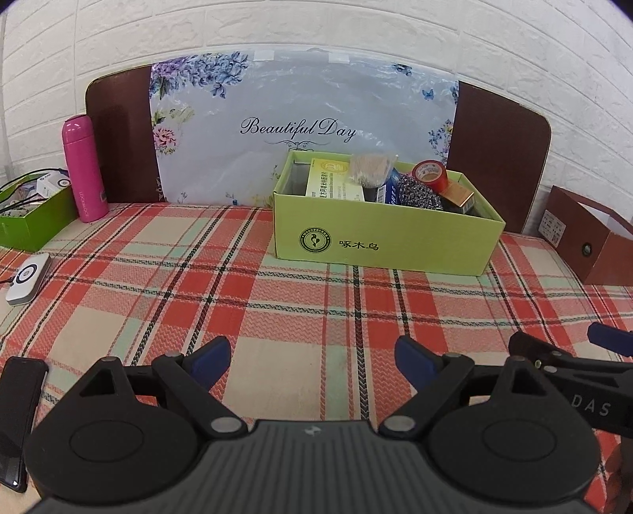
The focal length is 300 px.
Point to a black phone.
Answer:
(17, 411)

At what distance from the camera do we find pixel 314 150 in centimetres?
42.6

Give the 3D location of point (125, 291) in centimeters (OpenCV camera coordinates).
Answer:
(-21.7, 2.8, 29.2)

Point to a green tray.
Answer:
(31, 215)

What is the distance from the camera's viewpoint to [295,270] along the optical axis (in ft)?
1.122

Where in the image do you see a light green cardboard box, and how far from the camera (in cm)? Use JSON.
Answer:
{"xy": [387, 241], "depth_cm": 33.0}

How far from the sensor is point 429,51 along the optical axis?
0.336 m

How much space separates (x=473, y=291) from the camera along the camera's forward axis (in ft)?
1.096

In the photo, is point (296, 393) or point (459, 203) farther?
point (459, 203)

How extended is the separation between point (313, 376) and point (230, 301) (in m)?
0.120

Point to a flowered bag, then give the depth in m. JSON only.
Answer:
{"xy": [300, 127], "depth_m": 0.404}

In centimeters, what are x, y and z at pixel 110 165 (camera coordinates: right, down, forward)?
(-38.8, -19.5, 44.2)

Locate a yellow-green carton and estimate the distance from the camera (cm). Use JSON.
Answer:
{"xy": [332, 180], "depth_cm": 34.5}

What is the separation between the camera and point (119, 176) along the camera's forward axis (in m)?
0.455

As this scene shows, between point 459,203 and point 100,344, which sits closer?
point 100,344

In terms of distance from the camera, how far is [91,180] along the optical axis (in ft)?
1.308

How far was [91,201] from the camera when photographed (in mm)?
413

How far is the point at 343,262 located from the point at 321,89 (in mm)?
252

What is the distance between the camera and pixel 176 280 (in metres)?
0.314

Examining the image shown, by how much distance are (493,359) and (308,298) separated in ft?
0.686

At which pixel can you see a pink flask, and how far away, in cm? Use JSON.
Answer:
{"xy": [83, 170], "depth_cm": 37.7}

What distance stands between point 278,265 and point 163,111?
32.0 centimetres

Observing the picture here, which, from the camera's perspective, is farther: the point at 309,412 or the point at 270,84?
the point at 270,84
